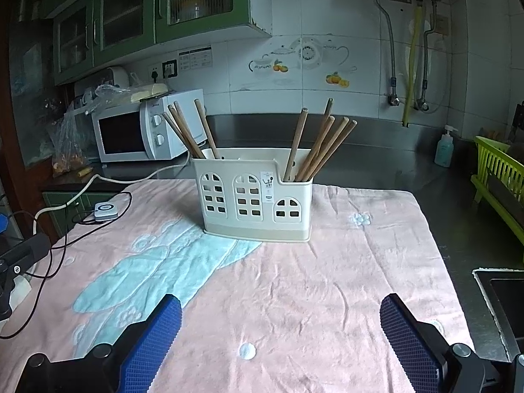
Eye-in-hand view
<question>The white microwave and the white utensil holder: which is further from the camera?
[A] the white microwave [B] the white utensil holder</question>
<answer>[A]</answer>
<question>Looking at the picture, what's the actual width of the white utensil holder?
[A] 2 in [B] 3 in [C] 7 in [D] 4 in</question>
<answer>[C]</answer>
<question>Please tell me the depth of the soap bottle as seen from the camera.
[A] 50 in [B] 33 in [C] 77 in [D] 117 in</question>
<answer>[B]</answer>
